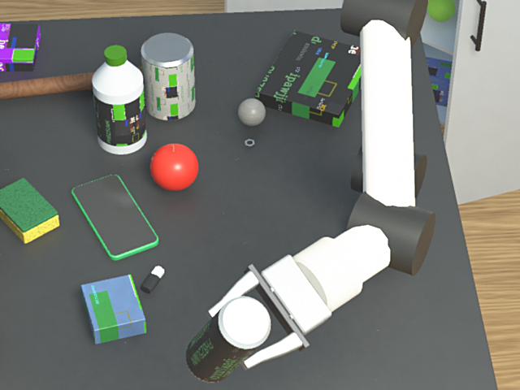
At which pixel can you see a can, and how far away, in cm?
[168, 76], 220.9 cm

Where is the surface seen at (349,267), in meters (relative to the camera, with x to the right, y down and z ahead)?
(0.092, 0.075, 1.610)

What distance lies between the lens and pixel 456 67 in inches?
124.53

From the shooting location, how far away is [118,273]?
2065 mm

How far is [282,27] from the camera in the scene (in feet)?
7.96

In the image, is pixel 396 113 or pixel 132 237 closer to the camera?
pixel 396 113

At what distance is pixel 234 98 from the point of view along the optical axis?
2.31 m

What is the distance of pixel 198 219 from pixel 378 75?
1.667ft

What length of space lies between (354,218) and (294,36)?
30.15 inches

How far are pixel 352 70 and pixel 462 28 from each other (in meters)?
0.83

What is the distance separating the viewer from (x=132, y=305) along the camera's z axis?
1989 millimetres

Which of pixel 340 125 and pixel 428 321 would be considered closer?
pixel 428 321

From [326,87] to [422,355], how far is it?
492mm

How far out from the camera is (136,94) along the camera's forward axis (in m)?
2.16

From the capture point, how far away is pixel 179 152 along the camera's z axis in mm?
2140

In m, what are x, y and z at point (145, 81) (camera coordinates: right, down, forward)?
(-0.164, -0.162, 2.241)

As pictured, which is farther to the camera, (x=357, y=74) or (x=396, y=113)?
(x=357, y=74)

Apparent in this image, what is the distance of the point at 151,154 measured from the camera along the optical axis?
2224 millimetres

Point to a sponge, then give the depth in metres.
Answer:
(27,210), 2.107 metres
